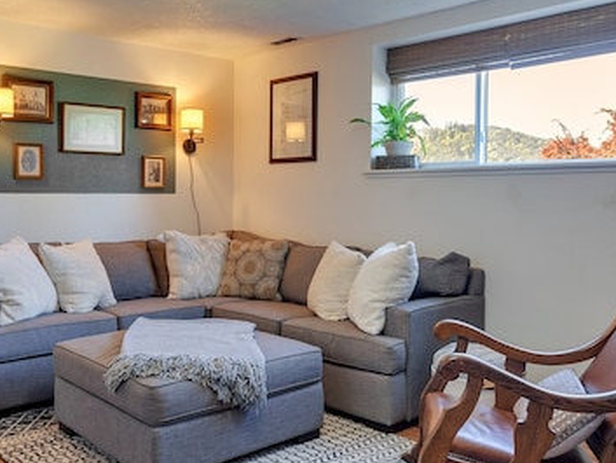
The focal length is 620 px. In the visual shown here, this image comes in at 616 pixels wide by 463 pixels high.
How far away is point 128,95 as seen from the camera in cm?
448

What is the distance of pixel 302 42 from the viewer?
4570mm

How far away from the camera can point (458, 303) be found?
3528mm

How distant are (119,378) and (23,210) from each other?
2.05 metres

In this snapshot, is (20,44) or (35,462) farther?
(20,44)

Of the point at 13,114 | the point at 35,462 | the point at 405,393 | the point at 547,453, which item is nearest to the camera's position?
the point at 547,453

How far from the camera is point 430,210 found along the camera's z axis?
3.94m

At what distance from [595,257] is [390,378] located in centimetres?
123

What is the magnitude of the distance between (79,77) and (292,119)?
157 centimetres

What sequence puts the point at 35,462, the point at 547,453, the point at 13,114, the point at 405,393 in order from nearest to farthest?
the point at 547,453 → the point at 35,462 → the point at 405,393 → the point at 13,114

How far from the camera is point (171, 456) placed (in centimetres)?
238

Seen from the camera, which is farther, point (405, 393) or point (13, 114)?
point (13, 114)

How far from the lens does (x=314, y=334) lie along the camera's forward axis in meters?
3.38

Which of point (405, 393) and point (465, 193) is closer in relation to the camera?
point (405, 393)

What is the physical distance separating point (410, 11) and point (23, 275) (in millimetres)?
2776

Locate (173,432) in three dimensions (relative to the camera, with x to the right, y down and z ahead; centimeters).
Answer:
(-52, 77, 238)

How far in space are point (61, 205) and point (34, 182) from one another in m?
0.25

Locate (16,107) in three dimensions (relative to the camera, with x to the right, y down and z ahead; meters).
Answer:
(-1.91, -0.81, 3.89)

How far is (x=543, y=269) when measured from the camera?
349 centimetres

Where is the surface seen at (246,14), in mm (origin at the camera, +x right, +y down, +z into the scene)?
(-389, -1356, 3832)

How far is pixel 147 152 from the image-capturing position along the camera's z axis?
462cm

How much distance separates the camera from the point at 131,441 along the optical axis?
8.00ft

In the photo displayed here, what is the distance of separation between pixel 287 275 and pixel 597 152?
6.49 feet
